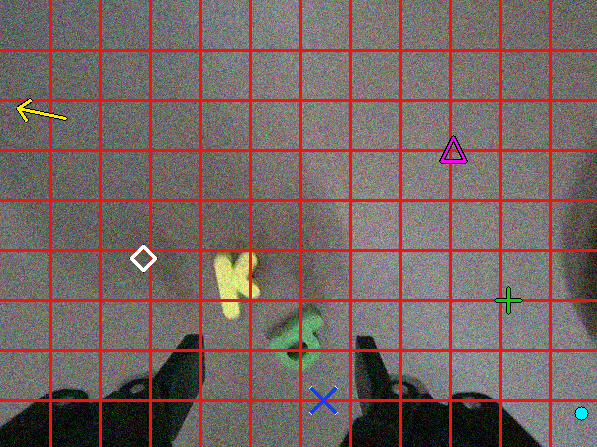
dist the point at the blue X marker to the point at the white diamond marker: 12.9 centimetres
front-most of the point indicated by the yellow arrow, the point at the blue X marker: the point indicated by the yellow arrow
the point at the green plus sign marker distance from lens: 20.0 centimetres
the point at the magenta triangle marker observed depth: 18.4 centimetres
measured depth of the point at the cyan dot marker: 21.5 centimetres
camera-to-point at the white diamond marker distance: 18.9 centimetres
